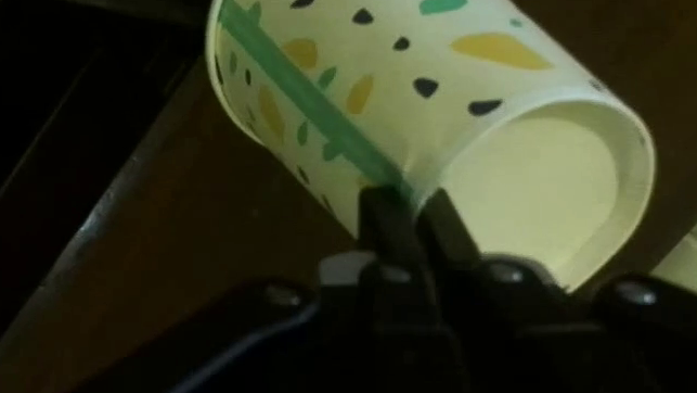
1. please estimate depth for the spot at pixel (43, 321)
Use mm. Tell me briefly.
Along the camera's viewing axis, the spot at pixel (43, 321) is 268mm out.
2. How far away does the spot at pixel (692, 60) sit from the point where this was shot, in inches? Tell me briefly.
Measured from the camera, the spot at pixel (692, 60) is 13.3in away.
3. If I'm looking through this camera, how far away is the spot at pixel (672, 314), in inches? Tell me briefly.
Relative to the camera, the spot at pixel (672, 314) sits at a depth of 4.7in.
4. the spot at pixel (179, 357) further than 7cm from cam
yes
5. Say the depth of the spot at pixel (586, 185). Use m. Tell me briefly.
Seen from the camera, the spot at pixel (586, 185) lies at a depth of 0.197m.
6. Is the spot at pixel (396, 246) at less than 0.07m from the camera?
no
